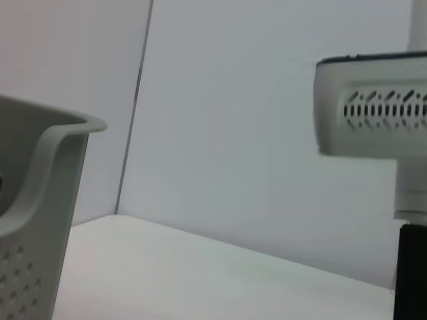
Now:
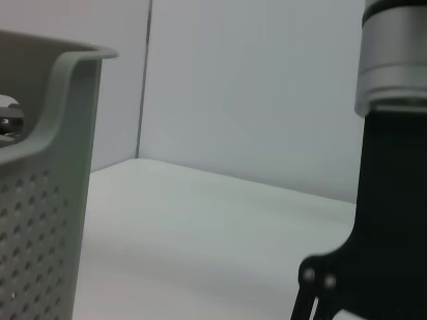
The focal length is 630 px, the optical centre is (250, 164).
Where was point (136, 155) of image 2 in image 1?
[115, 211]
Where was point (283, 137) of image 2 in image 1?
[266, 201]
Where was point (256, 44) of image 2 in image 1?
[244, 107]
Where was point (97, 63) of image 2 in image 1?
[84, 137]
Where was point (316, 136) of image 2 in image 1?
[299, 202]
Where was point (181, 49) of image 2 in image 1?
[169, 107]
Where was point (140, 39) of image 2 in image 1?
[128, 96]
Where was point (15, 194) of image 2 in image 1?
out of view
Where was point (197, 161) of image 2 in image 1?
[177, 220]
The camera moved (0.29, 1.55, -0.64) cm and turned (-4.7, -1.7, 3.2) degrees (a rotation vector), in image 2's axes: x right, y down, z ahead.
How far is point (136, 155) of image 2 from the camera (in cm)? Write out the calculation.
In image 1: (115, 211)
Lens distortion: small
With the camera's turn undone = (115, 211) rotated by (4.7, 1.7, -3.2) degrees = (136, 166)
Parallax in y = 166 - 155 = 11 px
Pixels from centre = 166 - 164 = 2 px
Depth = (focal length × move down - pixels from centre × move ahead) / parallax = (630 × 1.55 - 2 × (-0.64)) / 11 = (976.5 - (-1.28)) / 11 = 977.78 / 11 = 88.9 cm
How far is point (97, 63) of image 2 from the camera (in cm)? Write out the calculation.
In image 1: (84, 137)
Lens distortion: small
With the camera's turn undone = (84, 137) rotated by (4.7, 1.7, -3.2) degrees = (100, 94)
Parallax in y = 94 - 63 = 31 px
Pixels from centre = 94 - 164 = -70 px
Depth = (focal length × move down - pixels from centre × move ahead) / parallax = (630 × 1.55 - (-70) × (-0.64)) / 31 = (976.5 - 44.8) / 31 = 931.7 / 31 = 30.1 cm
